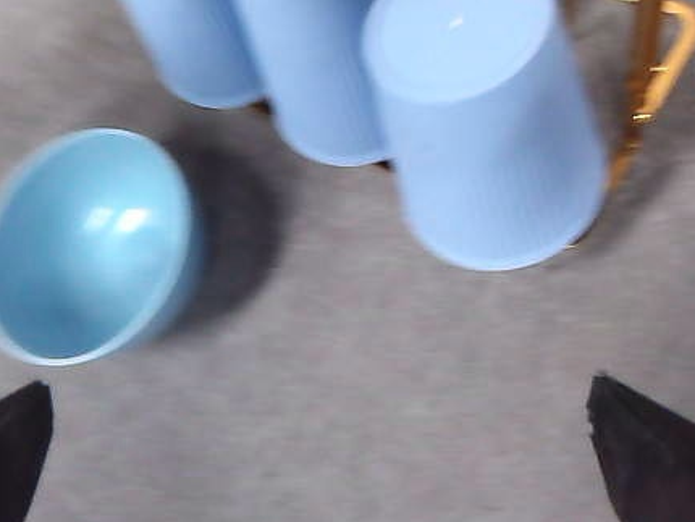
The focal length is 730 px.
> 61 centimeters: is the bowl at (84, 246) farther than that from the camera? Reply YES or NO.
NO
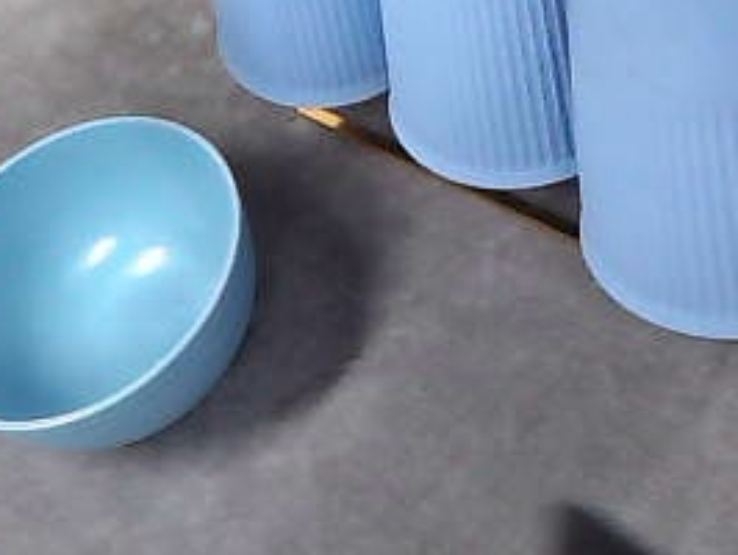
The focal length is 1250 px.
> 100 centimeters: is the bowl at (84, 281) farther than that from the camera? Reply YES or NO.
NO
